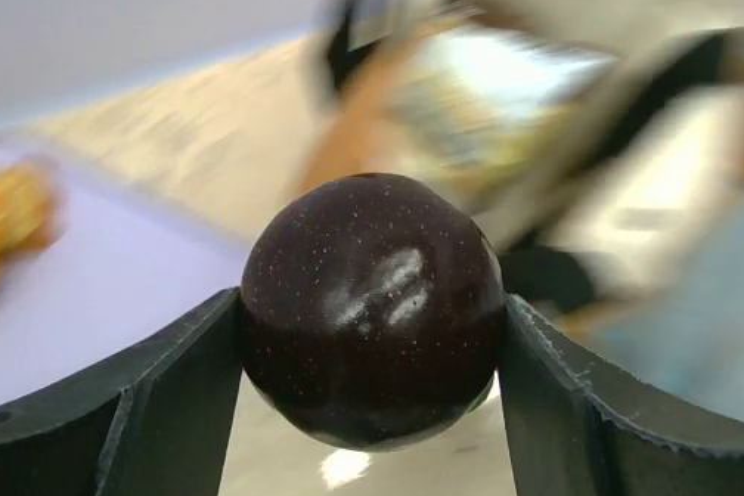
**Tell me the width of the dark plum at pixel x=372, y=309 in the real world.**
5.9 cm.

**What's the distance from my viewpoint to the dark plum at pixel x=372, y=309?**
11.8 cm.

